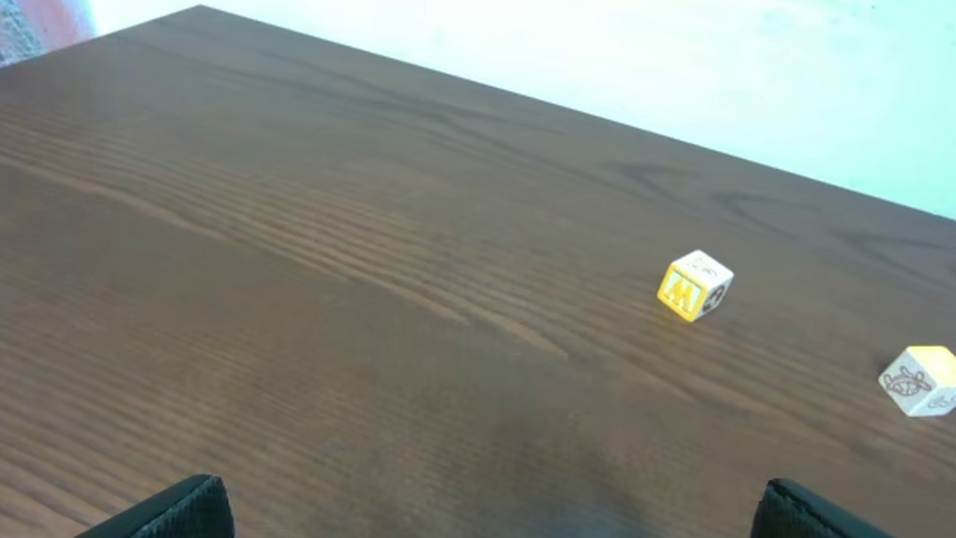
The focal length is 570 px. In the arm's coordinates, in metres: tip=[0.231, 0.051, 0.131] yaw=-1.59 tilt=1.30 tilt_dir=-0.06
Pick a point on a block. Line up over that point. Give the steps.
Block: at (927, 378)
Where the gripper would land: below the image
Offset right in the image ~ 0.272 m
Offset up in the image ~ 0.167 m
Image right, in the arm's axes = (cos(yaw), sin(yaw)) = (cos(-1.59), sin(-1.59)) = (-0.019, -1.000)
Image up, in the arm's axes = (-sin(yaw), cos(yaw)) = (1.000, -0.019)
Move = offset right * image right + offset up * image up = 0.272 * (-0.019, -1.000) + 0.167 * (1.000, -0.019) = (0.162, -0.275) m
Target = tip + move = (0.231, 0.051) + (0.162, -0.275) = (0.393, -0.224) m
Length of the move = sqrt(0.162**2 + (-0.275)**2) = 0.319 m
Lined up before moving (within 0.02 m)? 0.319 >= 0.02, so no
